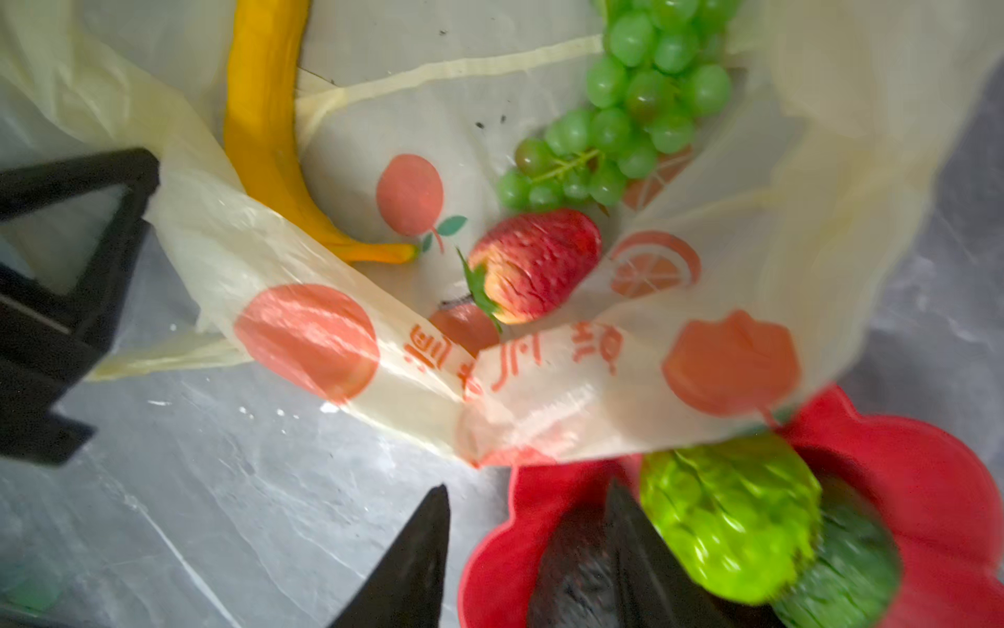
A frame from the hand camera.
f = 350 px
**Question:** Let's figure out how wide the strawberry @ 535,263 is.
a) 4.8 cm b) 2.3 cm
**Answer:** a)

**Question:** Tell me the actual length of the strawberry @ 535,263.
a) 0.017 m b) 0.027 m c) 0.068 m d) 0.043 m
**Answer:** c)

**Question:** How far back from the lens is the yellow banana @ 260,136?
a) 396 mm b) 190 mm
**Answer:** b)

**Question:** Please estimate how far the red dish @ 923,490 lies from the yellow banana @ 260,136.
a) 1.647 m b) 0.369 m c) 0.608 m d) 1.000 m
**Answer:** b)

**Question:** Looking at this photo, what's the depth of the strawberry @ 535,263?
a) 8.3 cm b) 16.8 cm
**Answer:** b)

